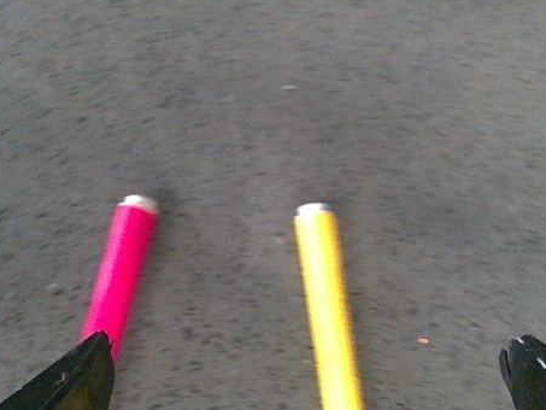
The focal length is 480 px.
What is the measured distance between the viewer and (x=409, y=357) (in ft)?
0.655

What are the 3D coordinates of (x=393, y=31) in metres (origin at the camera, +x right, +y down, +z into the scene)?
(0.059, -0.084, 0.242)

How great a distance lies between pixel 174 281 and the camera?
204 millimetres

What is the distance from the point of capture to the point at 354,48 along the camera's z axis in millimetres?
239

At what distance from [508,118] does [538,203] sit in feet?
0.139

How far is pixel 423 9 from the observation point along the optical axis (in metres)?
0.246

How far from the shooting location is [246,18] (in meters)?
0.241

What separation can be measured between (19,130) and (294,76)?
13.0 cm

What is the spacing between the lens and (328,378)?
18.5cm

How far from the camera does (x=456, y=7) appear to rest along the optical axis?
0.247 m

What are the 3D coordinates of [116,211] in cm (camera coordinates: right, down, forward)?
(-6.9, 0.3, 20.9)

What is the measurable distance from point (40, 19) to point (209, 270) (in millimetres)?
149

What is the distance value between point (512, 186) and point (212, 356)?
0.510 feet

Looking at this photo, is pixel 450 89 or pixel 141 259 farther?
pixel 450 89

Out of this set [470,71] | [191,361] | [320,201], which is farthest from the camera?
[470,71]

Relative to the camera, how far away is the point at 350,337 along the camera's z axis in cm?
20.1

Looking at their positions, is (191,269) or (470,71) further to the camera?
(470,71)

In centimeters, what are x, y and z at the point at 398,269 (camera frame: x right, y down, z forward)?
(5.5, 2.8, 21.0)

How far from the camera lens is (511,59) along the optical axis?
24.1 cm

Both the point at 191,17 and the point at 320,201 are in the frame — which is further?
the point at 191,17

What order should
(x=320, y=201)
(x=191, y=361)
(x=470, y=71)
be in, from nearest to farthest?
(x=191, y=361) → (x=320, y=201) → (x=470, y=71)

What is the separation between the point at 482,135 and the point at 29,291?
21.6 centimetres

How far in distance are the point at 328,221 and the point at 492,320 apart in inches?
3.28
